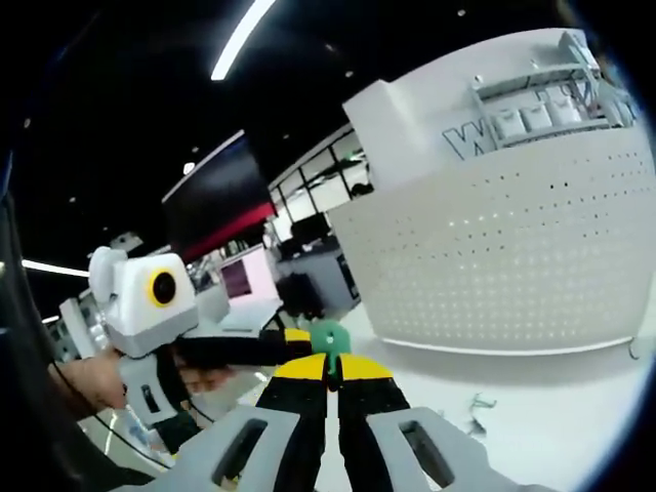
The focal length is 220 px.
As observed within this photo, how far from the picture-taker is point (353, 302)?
8.147 ft

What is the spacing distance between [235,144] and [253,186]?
0.18 meters

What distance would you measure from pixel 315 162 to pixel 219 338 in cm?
460.9

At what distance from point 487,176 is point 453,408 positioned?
375 mm

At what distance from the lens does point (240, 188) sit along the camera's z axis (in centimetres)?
67.5

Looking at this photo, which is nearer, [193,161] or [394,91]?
[394,91]

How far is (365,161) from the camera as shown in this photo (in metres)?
3.51

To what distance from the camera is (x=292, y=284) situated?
9.246ft

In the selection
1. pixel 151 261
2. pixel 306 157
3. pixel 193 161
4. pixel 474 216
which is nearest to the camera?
pixel 151 261

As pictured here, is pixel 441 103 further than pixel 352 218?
Yes

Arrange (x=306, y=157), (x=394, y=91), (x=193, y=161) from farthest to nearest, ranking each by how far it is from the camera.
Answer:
(x=306, y=157), (x=193, y=161), (x=394, y=91)

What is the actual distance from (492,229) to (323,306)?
266.6 centimetres

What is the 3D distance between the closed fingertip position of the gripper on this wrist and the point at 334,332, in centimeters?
1.2

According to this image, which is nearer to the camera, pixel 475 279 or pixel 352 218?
pixel 475 279

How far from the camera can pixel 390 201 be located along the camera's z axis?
37.5cm

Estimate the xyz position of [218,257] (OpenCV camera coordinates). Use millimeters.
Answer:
(-2200, 78, 3835)

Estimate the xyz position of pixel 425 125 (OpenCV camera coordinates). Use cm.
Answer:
(118.8, -162.2, 221.4)

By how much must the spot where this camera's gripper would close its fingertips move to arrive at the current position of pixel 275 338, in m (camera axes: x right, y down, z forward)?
(-0.058, 0.014, 0.037)

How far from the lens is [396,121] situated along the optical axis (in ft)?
7.31

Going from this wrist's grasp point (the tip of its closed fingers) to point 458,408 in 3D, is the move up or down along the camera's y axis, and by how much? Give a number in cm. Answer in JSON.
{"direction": "down", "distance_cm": 20.8}

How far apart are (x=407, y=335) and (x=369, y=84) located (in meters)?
2.98

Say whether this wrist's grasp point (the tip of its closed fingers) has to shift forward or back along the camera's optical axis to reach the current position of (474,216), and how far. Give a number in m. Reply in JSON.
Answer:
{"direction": "forward", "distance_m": 0.149}

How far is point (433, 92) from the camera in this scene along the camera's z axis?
75.58 inches

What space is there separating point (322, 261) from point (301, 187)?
2924 millimetres

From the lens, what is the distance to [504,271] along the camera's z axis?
265 mm

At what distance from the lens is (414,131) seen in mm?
2237

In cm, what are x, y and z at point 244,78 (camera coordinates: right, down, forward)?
(-89.5, -179.9, 154.7)
